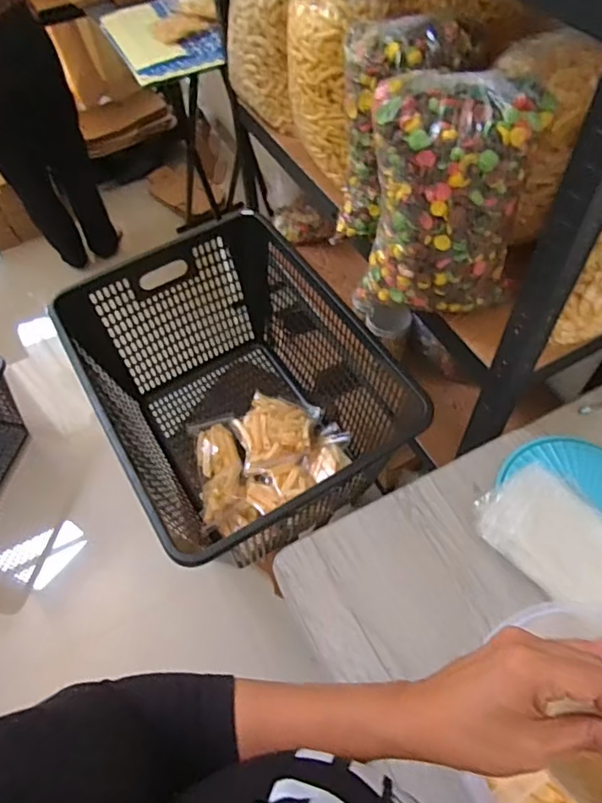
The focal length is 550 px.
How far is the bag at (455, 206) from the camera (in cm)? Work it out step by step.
Opposite edges: (455, 72), (455, 313)
Real span ≈ 29.8 cm
Apparent span = 313 - 72 = 241 px
Distance from the camera = focal length * real span / apparent span = 550 * 29.8 / 241 = 68.0 cm
